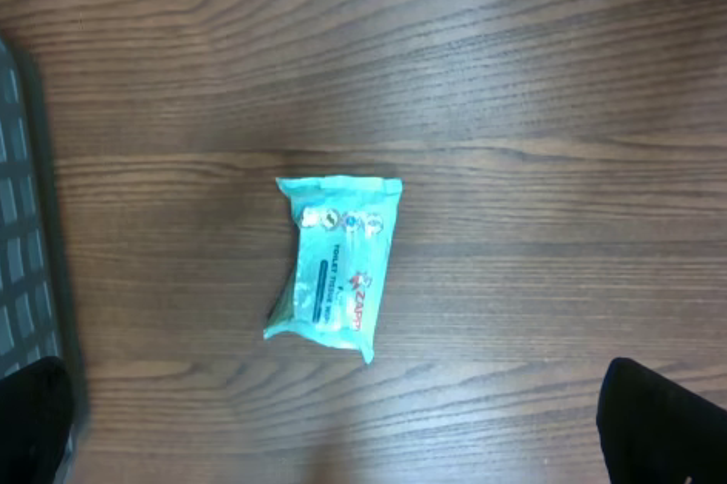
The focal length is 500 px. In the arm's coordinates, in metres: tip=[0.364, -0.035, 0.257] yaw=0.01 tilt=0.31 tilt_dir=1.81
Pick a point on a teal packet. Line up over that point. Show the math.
Teal packet: at (344, 207)
Going straight down, the gripper lands at: (353, 201)
Error right in the picture ≈ -0.006 m
Error up in the picture ≈ -0.004 m
Picture right, in the arm's axes = (cos(yaw), sin(yaw)) = (cos(0.01), sin(0.01)) = (1.000, 0.010)
Picture up, in the arm's axes = (-sin(yaw), cos(yaw)) = (-0.010, 1.000)
Move = error right · picture right + error up · picture up = -0.006 · (1.000, 0.010) + (-0.004) · (-0.010, 1.000) = (-0.006, -0.004) m
Goal = tip + move = (0.364, -0.035) + (-0.006, -0.004) = (0.358, -0.039) m
Distance to move = √((-0.006)² + (-0.004)²) = 0.007 m
Already lined up (within 0.02 m)? 0.007 < 0.02, so yes
